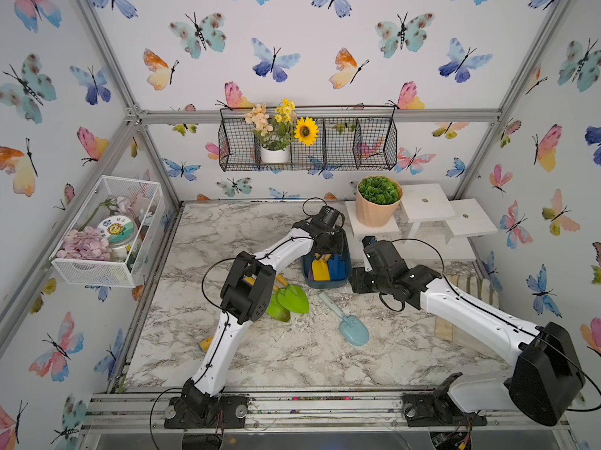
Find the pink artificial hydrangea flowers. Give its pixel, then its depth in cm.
(88, 243), 60.9 cm
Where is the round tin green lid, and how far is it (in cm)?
(121, 231), 66.4 cm
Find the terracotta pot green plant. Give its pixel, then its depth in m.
(378, 197), 0.852 m
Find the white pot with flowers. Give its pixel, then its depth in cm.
(279, 126), 87.3 cm
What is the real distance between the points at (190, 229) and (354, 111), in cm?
74.4
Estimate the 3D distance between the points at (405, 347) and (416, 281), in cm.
37.6
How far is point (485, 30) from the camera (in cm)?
79.1
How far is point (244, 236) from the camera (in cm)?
112.1
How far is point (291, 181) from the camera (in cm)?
118.9
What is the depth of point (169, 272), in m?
1.019
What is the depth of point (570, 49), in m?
0.723
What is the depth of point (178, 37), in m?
0.798
